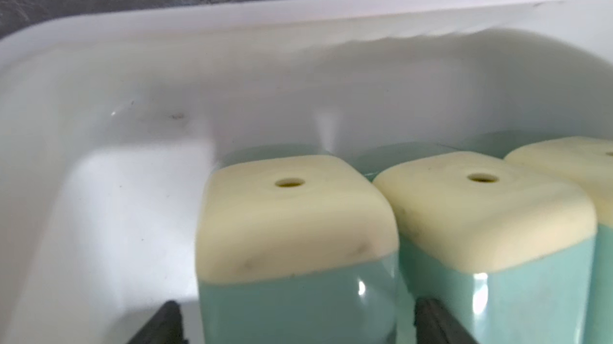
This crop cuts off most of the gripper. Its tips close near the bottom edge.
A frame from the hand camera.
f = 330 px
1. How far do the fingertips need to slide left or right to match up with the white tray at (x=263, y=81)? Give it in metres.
Left: 0.014 m.
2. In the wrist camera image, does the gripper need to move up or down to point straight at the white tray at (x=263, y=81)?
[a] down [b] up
[b] up
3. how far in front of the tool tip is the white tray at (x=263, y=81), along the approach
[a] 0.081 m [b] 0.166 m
[a] 0.081 m
